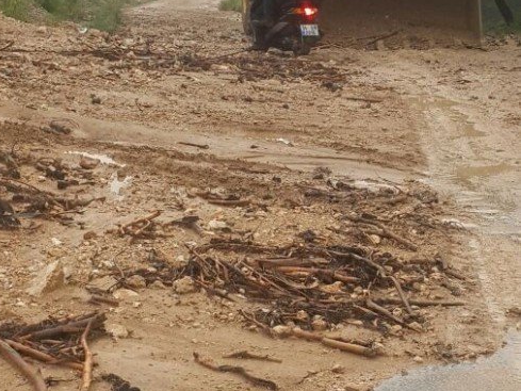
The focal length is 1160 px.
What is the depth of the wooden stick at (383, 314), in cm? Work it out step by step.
Edge pixels: (360, 304), (406, 327)
Physical span ≈ 23.4 cm
Span in the image = √((406 − 360)² + (327 − 304)²) = 51 px
Distance from the camera = focal length × physical span / span in the image = 1160 × 23.4 / 51 = 532.2 cm
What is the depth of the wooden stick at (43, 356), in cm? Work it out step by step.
Edge pixels: (7, 344), (82, 366)
Physical span ≈ 31.5 cm
Span in the image = √((82 − 7)² + (366 − 344)²) = 78 px
Distance from the camera = focal length × physical span / span in the image = 1160 × 31.5 / 78 = 468.5 cm
